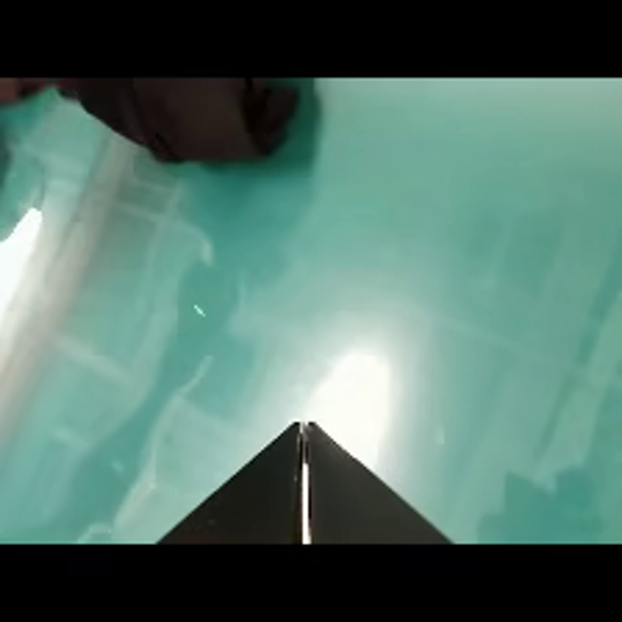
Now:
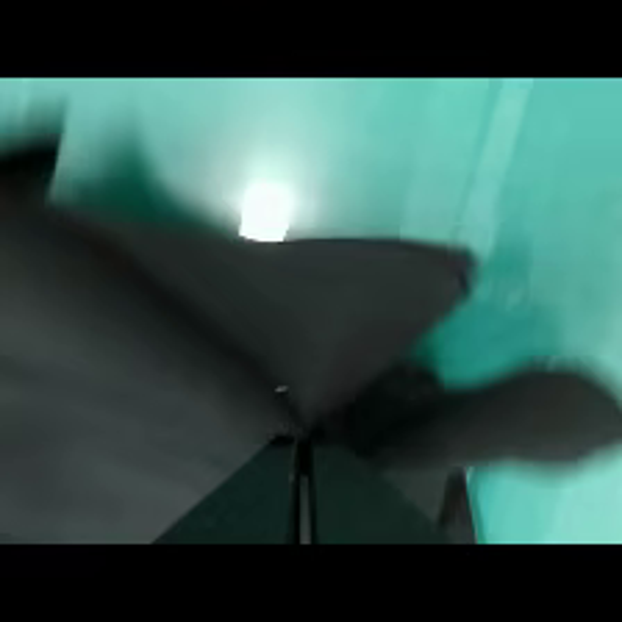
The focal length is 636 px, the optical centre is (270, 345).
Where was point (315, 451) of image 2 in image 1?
on the gripper
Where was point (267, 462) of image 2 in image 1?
on the gripper
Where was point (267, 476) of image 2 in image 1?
on the gripper
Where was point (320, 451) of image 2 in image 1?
on the gripper
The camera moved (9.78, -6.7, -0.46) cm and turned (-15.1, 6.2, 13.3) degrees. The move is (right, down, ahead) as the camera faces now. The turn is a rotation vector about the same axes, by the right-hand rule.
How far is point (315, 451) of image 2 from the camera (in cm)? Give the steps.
In image 1: it moves with the camera, so can't triangulate
Depth ≈ 14.5 cm
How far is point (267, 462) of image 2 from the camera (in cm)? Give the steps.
In image 1: it moves with the camera, so can't triangulate
Depth ≈ 13.9 cm
